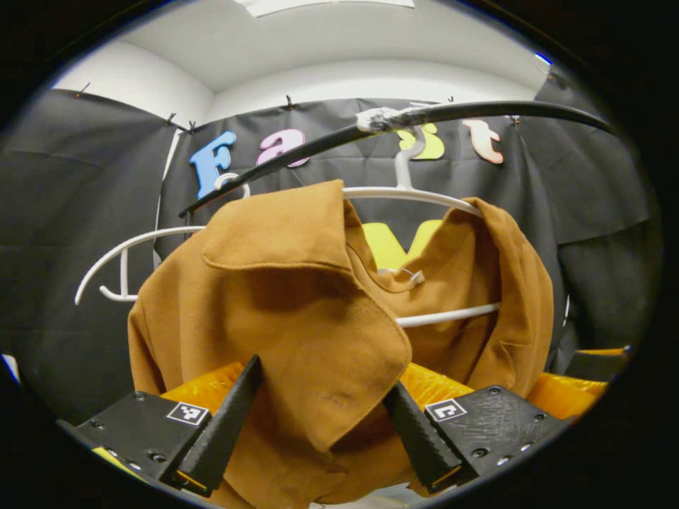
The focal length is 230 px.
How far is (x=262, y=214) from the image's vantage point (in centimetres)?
10.5

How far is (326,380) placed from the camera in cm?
8.9

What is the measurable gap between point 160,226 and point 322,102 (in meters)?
0.96

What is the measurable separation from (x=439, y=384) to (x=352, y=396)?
0.137 feet

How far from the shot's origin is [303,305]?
0.10 m

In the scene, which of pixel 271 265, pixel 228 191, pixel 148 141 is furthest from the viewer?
pixel 148 141

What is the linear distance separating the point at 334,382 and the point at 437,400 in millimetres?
49

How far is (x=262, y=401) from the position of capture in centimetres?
9.7

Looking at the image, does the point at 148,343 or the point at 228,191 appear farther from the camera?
the point at 228,191

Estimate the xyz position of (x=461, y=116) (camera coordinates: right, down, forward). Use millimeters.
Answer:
(96, -117, 122)

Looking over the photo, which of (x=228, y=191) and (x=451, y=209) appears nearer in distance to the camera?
(x=451, y=209)

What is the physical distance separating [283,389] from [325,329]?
4.6 cm

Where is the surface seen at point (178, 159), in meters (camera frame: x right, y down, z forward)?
(-0.770, -0.543, 0.808)

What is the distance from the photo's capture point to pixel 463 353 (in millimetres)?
147

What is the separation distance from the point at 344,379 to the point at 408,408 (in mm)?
33

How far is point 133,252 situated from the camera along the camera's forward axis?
607 millimetres

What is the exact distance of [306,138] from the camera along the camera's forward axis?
30.75 inches

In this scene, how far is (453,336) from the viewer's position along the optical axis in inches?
6.08

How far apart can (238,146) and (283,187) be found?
1.141 ft

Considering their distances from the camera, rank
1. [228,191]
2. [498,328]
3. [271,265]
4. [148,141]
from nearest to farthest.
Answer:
[271,265], [498,328], [228,191], [148,141]

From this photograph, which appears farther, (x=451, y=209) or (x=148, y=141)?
(x=148, y=141)

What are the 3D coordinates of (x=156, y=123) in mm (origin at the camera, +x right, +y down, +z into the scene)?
(-874, -761, 649)

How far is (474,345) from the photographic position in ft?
0.47
